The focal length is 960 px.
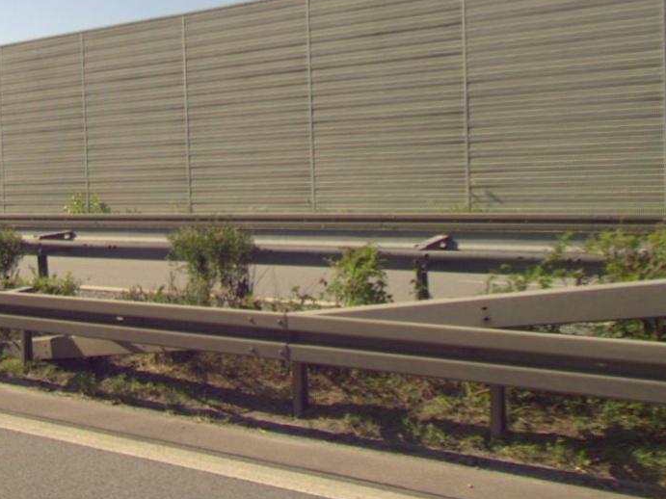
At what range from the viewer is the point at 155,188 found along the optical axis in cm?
2765

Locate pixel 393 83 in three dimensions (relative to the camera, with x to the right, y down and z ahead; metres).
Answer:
(1.37, -3.87, 23.81)

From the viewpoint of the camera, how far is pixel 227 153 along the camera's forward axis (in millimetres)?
26283

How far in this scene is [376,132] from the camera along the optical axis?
79.2 ft

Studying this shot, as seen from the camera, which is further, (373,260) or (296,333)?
(373,260)

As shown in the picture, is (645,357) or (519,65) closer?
(645,357)

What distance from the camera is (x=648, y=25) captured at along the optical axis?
2121 centimetres

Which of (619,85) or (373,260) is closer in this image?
(373,260)

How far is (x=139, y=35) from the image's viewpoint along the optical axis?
90.3 feet

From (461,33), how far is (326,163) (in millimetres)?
4486

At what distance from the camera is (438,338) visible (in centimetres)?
576

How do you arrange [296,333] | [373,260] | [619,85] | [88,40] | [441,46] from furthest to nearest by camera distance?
[88,40], [441,46], [619,85], [373,260], [296,333]

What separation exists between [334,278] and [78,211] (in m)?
22.8

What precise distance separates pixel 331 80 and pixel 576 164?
6104 mm

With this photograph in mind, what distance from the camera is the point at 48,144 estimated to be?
2967cm

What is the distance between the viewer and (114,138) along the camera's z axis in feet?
92.7

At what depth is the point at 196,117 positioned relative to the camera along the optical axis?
87.6ft

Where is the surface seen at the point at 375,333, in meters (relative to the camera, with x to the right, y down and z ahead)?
(0.22, 0.48, 5.94)

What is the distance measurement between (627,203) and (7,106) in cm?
1908

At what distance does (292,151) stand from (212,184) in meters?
2.72

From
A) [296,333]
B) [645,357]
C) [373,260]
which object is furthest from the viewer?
[373,260]

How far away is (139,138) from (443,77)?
30.5ft

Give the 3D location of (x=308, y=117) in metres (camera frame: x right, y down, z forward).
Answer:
(-0.65, -3.31, 25.02)
